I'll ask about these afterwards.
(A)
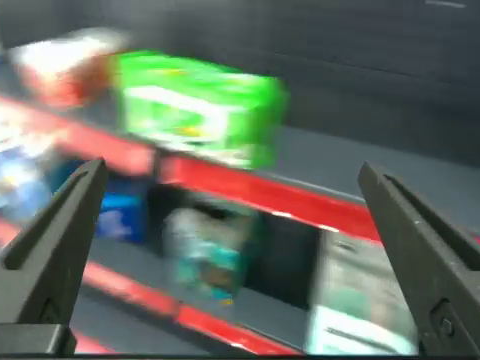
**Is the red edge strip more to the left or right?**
Right

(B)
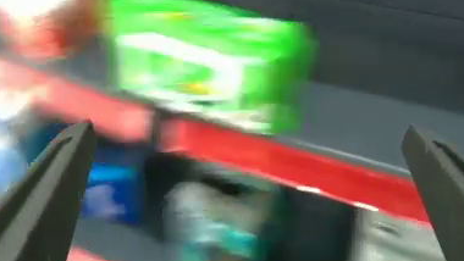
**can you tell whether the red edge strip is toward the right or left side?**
Right

